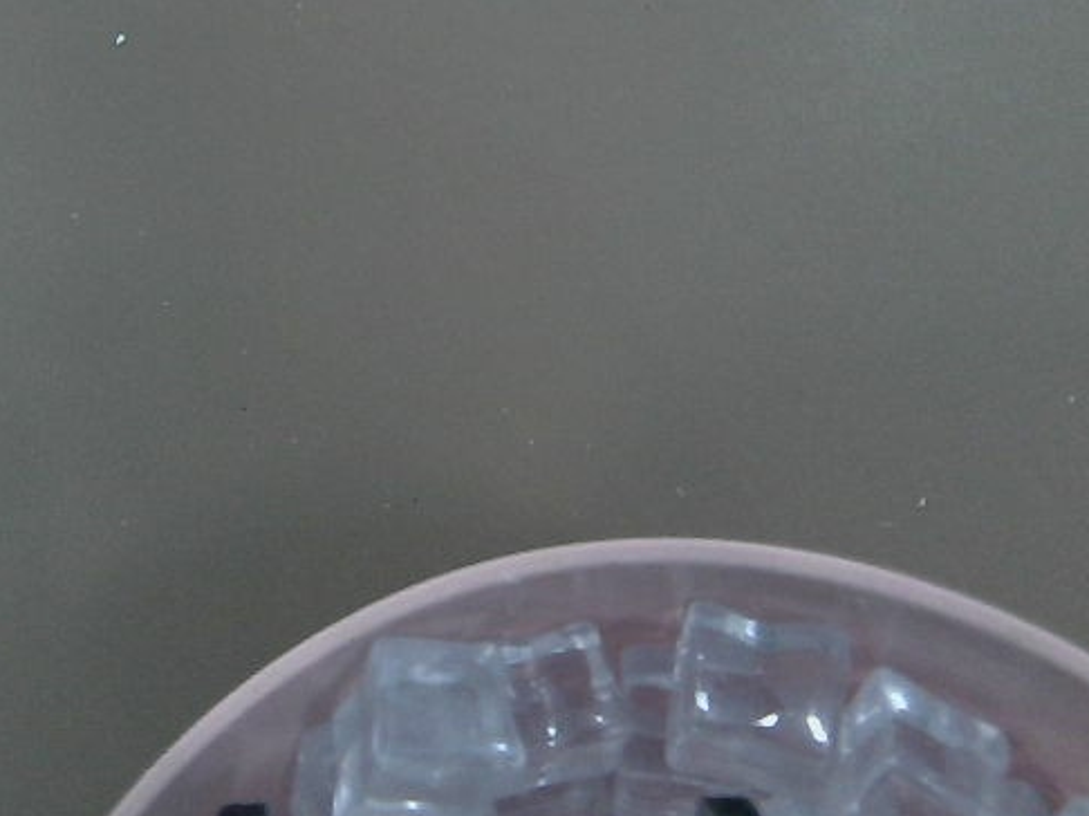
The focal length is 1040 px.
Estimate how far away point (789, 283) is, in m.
0.257
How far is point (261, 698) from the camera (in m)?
0.178
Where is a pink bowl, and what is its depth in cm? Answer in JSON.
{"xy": [1013, 673], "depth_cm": 18.4}
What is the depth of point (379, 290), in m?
0.276
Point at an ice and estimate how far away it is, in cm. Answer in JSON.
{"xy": [762, 687], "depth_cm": 18.0}
